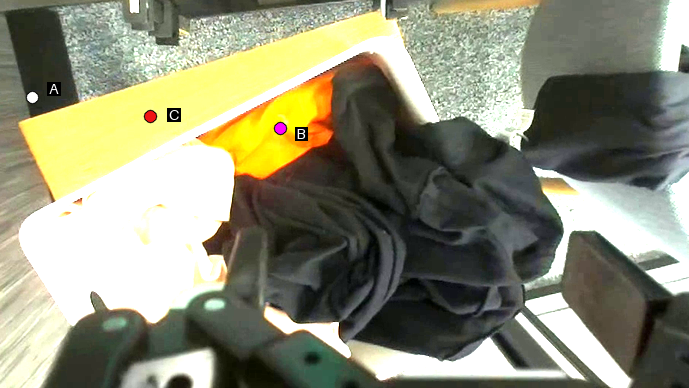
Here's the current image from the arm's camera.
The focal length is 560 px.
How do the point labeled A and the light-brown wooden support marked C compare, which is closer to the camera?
The light-brown wooden support marked C

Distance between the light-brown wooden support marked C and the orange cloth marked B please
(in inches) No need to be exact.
6 in

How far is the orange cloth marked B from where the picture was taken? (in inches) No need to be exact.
23 in

